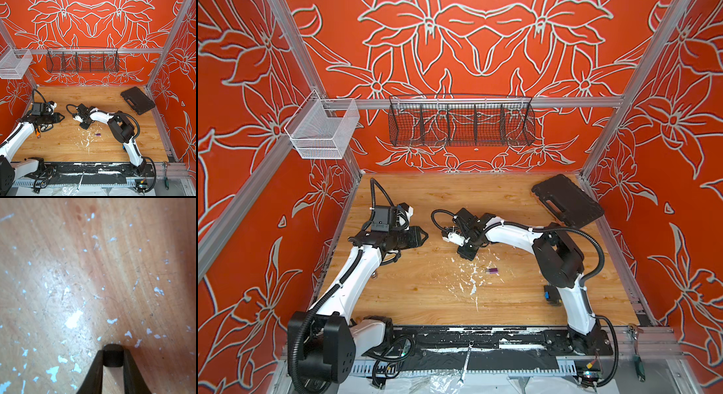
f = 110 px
### whats the distance to the small dark rounded block seen at column 113, row 358 from the gripper fingers
Use meters. Reply in plain English.
My estimate: 0.003 m.

